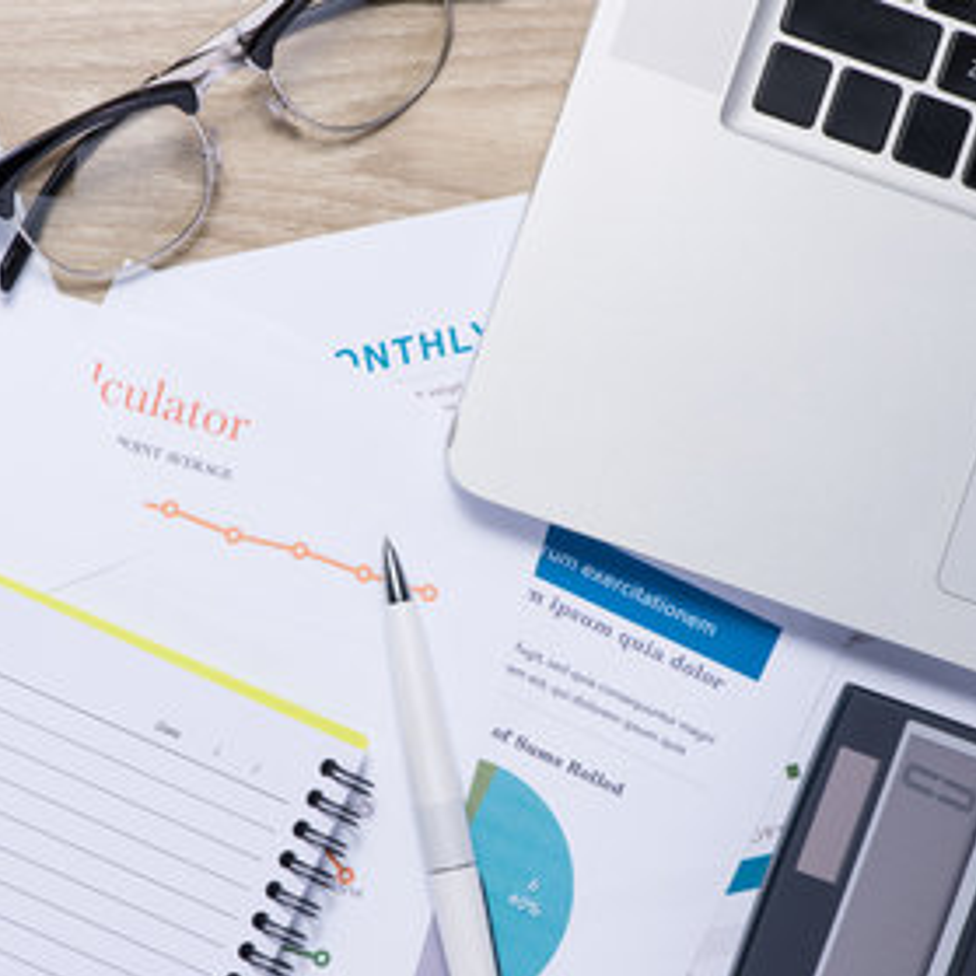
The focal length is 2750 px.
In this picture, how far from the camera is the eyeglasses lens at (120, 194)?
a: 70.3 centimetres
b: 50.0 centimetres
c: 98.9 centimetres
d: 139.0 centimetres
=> a
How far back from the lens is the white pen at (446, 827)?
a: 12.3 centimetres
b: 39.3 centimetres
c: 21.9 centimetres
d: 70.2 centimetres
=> d
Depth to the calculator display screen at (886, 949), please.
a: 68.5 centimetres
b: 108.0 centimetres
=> a
